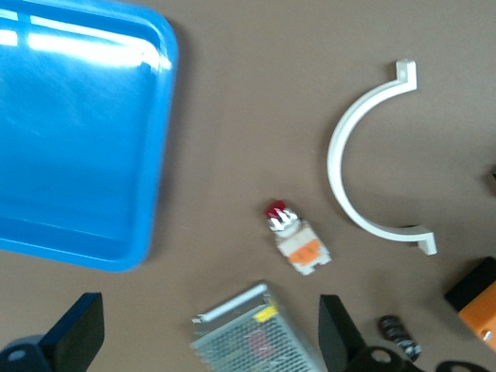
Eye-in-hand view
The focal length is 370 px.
What is the remaining forward travel for the fingers to reach the small black cylindrical capacitor seen at (x=392, y=327)?
Answer: Roughly 225 mm.
how far is the blue tray seen at (x=51, y=81) off the gripper line vertically in the hand cam
Answer: 140 mm up.
tcp to the blue tray seen at (x=51, y=81) along the approach axis, how far
Answer: Roughly 219 mm.
